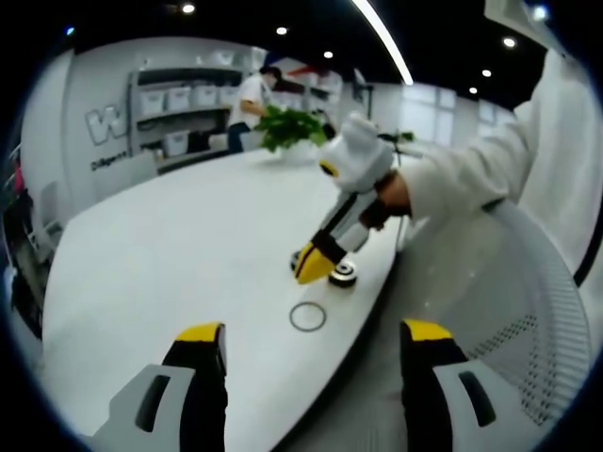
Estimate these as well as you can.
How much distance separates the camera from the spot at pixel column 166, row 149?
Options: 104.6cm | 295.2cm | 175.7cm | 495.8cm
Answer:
175.7cm
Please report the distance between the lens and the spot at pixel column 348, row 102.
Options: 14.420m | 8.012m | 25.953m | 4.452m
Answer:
4.452m
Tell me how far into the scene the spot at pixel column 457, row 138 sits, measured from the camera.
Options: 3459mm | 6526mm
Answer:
3459mm
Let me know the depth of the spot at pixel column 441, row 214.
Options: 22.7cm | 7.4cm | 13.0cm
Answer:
22.7cm
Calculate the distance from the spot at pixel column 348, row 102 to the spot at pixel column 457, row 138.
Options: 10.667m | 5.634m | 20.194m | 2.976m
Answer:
2.976m
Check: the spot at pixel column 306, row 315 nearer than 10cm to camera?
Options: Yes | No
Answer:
No
